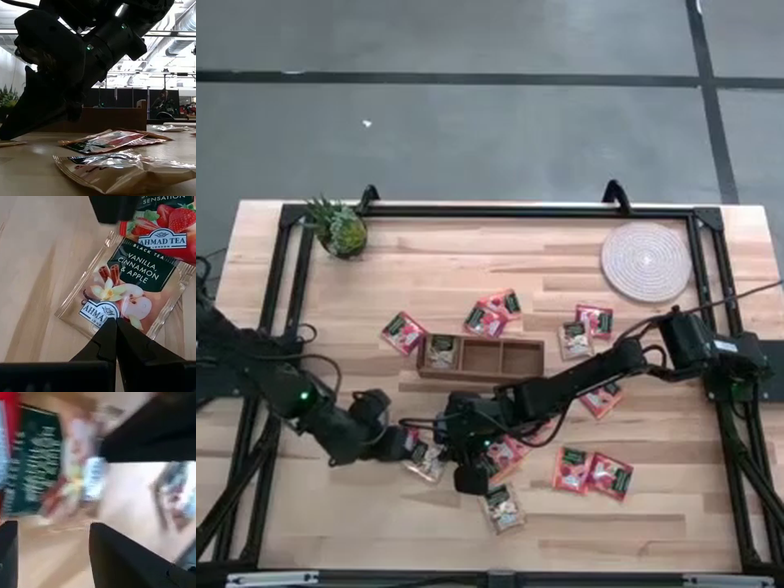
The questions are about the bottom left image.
1. Q: distance between the surface at (128, 510) and the surface at (110, 433)? Roughly is fine. Answer in a sentence.
I'd say 3 inches.
2. Which has more distance from the camera: the surface at (21, 486) or the surface at (138, 395)? Answer in a sentence.
My answer is the surface at (138, 395).
3. Could you figure out which of the surface at (87, 564) and the surface at (167, 396) is farther away? Answer in a sentence.
It would be the surface at (87, 564).
4. Not the pixel distance, the real one: how far is the surface at (138, 395) from the surface at (21, 486)? Roughly is fine. Tell me briefly.
Somewhere around 4 inches.
5. How far into the scene is the surface at (110, 433), counting from the camera? Roughly is fine. Answer in a sentence.
I'd say 7 inches.
6. Compare the depth of the surface at (128, 510) and the surface at (82, 528). Which is farther? Answer in a sentence.
The surface at (128, 510) is the more distant one.
7. How far off is the surface at (87, 564) from the surface at (167, 396)? Roughly is fine. Tell me briefly.
4 inches or so.
